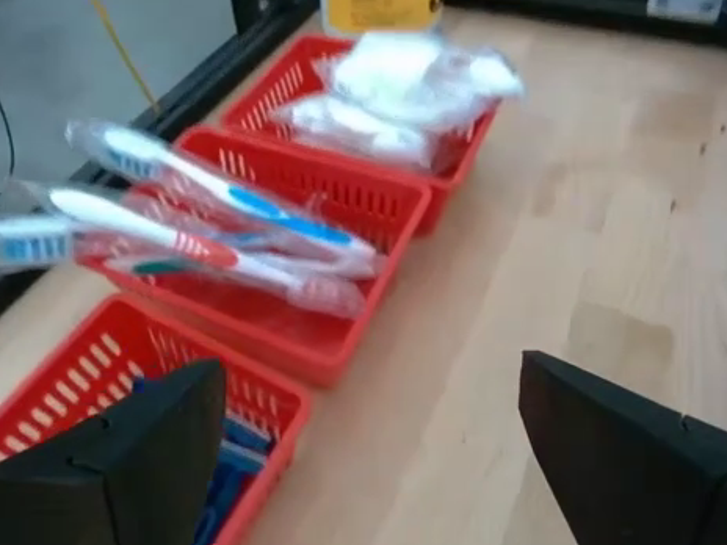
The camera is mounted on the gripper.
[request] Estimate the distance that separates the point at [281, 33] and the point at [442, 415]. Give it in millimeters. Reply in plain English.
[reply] As the crow flies, the point at [281, 33] to the point at [442, 415] is 363 millimeters.
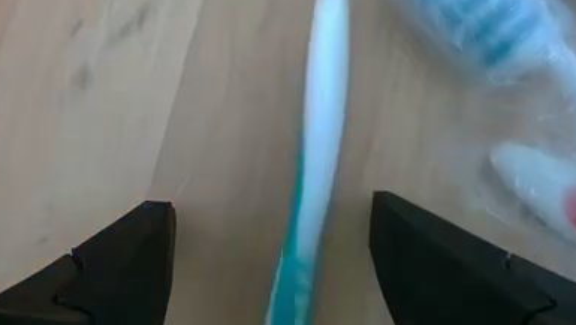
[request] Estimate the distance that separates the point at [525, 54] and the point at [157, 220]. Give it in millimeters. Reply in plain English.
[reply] As the crow flies, the point at [525, 54] to the point at [157, 220] is 79 millimeters.
